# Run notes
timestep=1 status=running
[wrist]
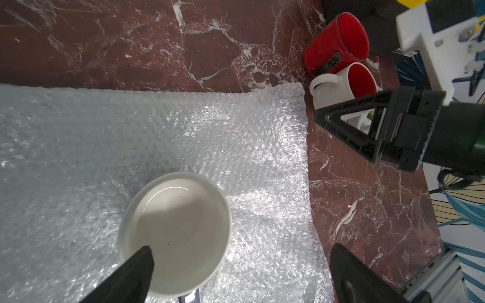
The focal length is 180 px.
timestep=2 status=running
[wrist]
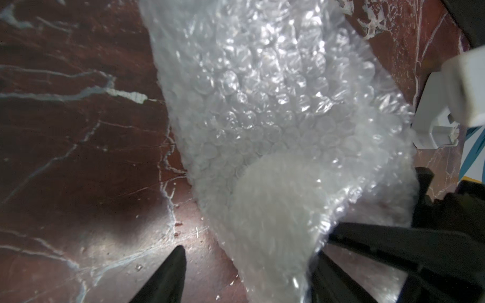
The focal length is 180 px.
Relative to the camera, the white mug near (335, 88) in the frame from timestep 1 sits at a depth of 0.314 m.
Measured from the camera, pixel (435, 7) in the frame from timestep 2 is 0.290 m away.
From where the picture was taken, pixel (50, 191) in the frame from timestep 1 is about 0.170 m away.
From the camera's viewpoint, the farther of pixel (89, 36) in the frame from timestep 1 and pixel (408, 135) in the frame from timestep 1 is pixel (89, 36) in the frame from timestep 1.
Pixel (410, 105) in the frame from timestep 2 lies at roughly 0.284 m from the camera.
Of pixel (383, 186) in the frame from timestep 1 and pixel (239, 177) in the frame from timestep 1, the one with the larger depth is pixel (383, 186) in the frame from timestep 1.
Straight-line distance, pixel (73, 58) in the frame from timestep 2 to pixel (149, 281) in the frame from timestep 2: 0.112 m.
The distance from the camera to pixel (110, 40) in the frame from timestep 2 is 0.101 m.
